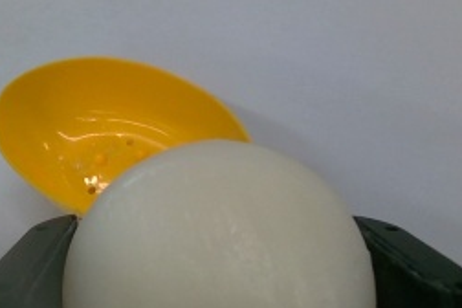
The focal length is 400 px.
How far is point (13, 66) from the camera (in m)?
0.275
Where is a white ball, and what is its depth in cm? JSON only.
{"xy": [219, 285], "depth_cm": 7.0}
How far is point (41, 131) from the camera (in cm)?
19.5
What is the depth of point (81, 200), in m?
0.183
